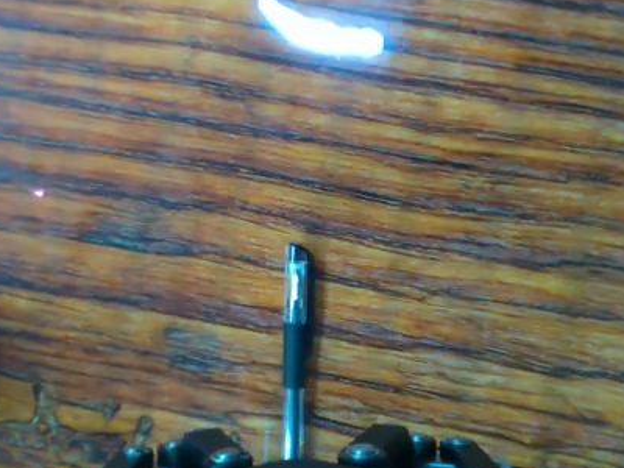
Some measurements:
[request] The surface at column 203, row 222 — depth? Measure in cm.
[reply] 32.8 centimetres
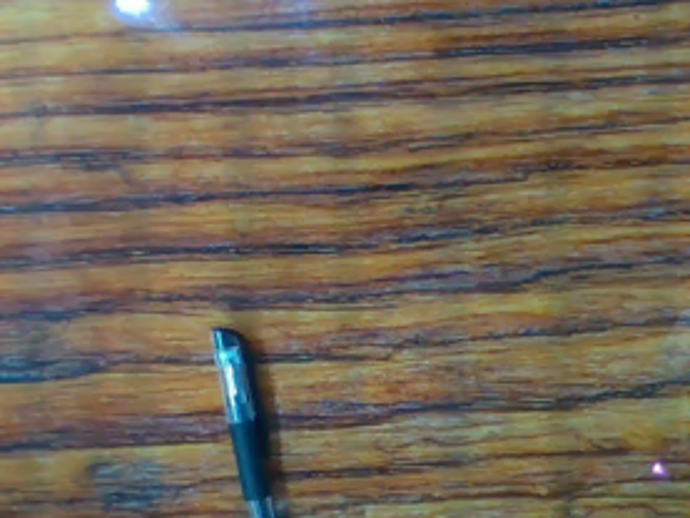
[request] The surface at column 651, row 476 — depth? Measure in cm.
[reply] 42.1 centimetres
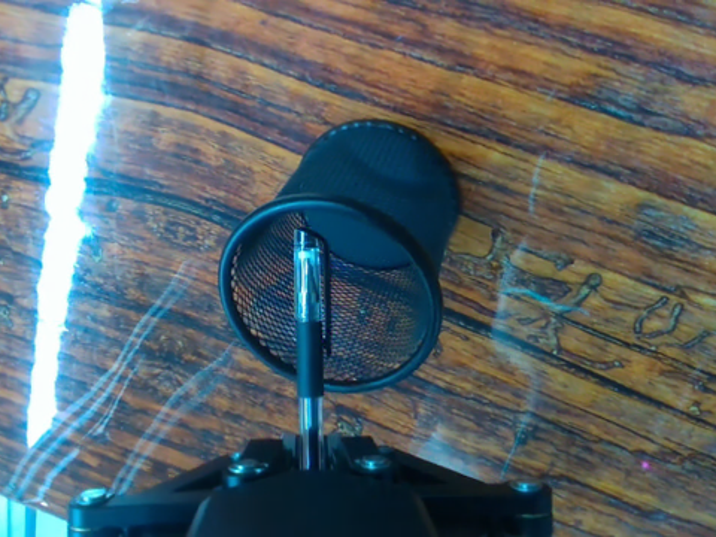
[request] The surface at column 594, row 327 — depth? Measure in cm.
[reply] 35.1 centimetres
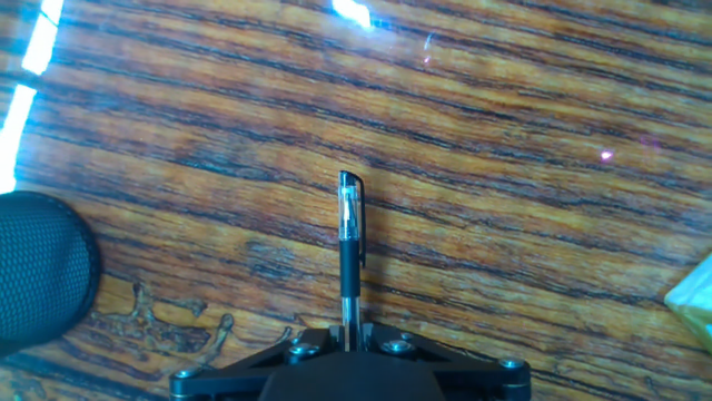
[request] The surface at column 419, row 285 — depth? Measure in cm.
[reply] 27.6 centimetres
